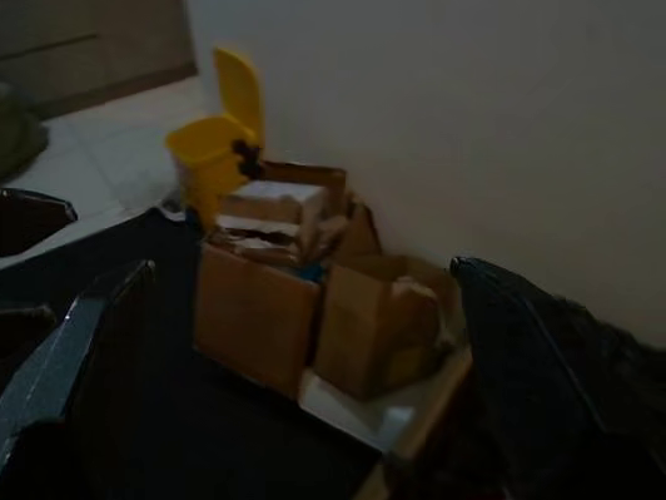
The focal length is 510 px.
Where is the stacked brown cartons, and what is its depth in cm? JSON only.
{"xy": [278, 282], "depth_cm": 83.4}
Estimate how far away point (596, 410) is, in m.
0.07
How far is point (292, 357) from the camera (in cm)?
85.6
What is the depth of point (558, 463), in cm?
7.0
